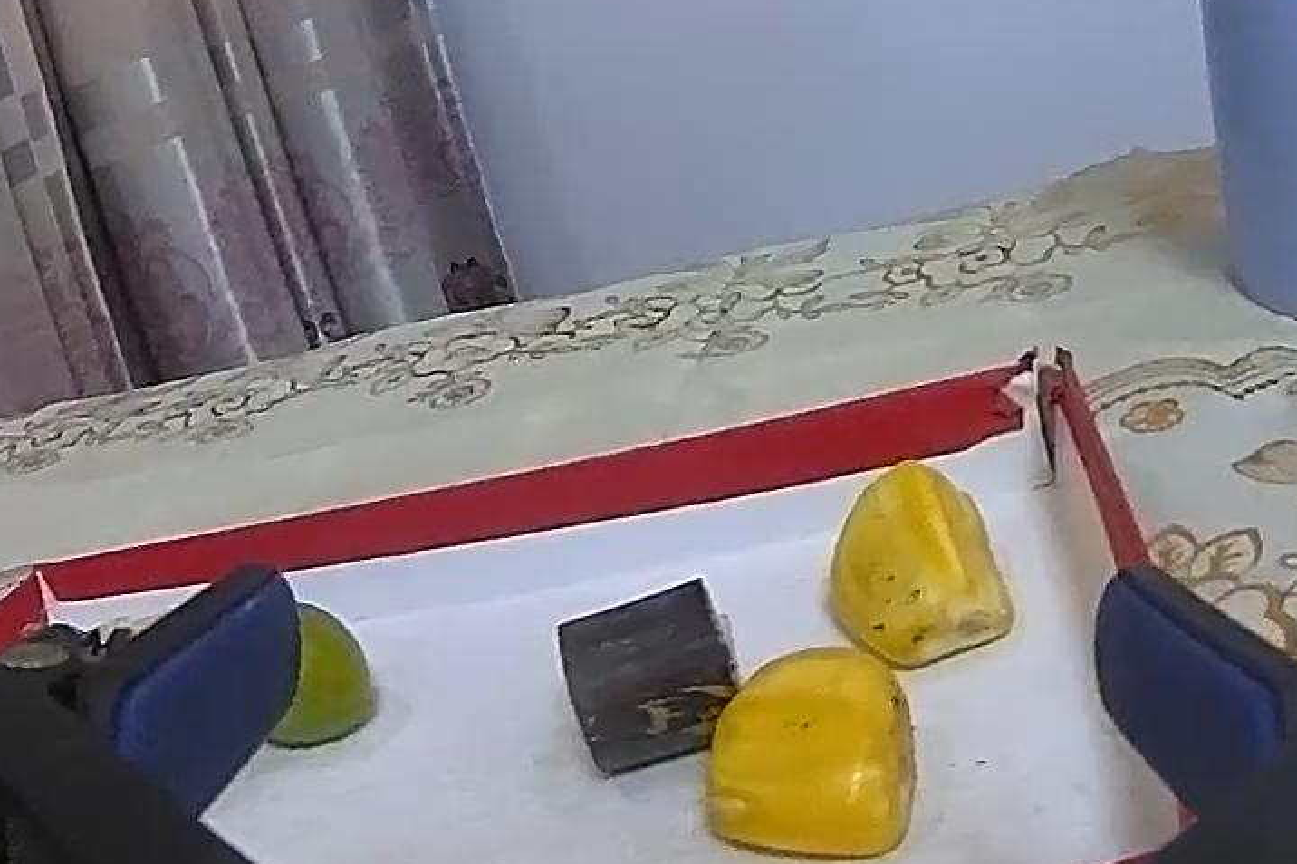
Planning a pinch grasp: is the dark stub narrower than the 2 centimetres finger gap? Yes or no?
no
Looking at this photo, what's the depth of the dark stub? No need to be exact. Say it as you would aloud.
twenty-seven centimetres
